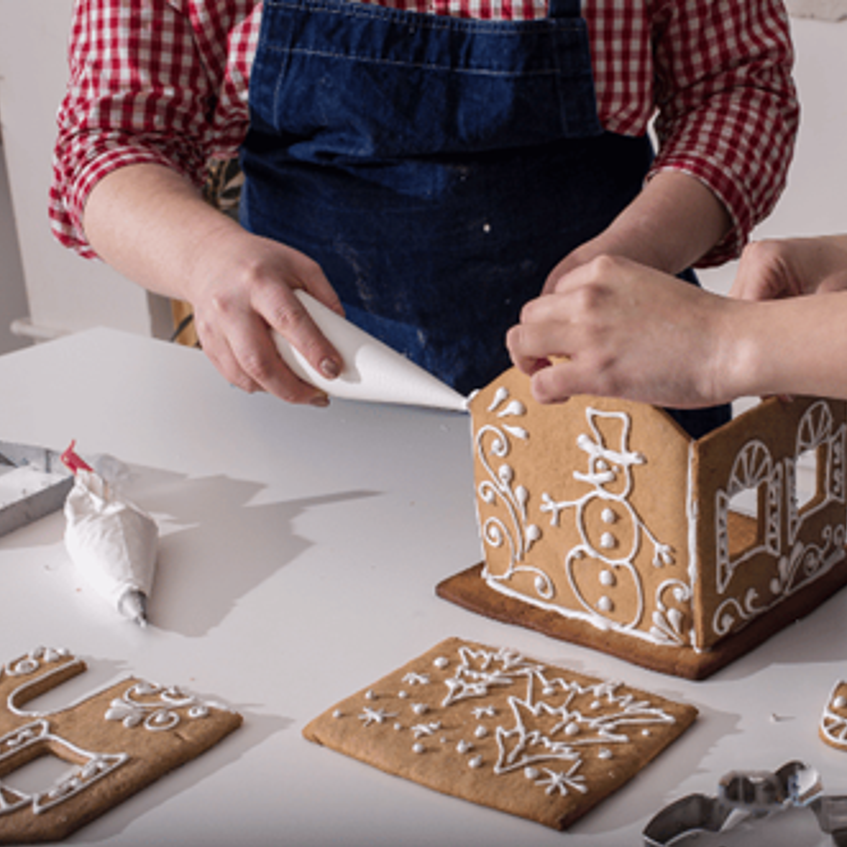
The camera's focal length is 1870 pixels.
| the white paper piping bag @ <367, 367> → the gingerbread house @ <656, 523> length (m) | 0.166 |
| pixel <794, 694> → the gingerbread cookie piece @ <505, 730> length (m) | 0.137 |
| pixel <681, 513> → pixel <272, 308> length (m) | 0.233 |
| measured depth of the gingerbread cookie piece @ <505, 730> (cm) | 82.5 |
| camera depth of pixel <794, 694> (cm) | 86.2 |
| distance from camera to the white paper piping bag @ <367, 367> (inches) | 36.5 |
